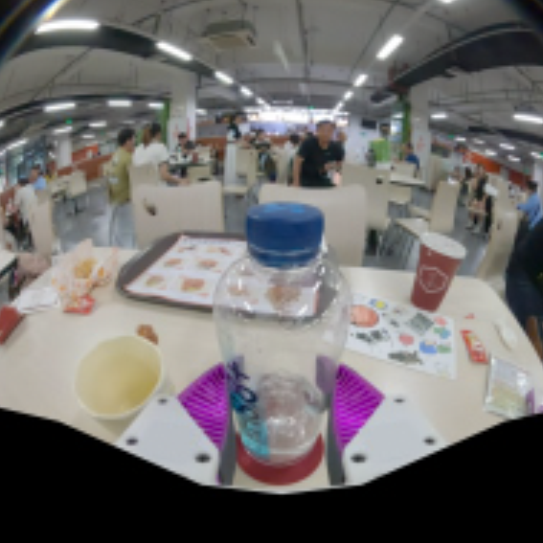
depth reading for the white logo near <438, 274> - 13.8 inches
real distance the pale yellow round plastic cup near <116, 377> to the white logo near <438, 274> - 18.5 inches
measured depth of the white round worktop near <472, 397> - 8.5 inches
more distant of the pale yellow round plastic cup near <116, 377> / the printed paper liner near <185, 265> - the printed paper liner
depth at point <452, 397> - 8.9 inches
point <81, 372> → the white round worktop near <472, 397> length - 17.7 inches
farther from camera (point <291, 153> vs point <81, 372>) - point <291, 153>
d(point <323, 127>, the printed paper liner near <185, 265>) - 90.7 inches
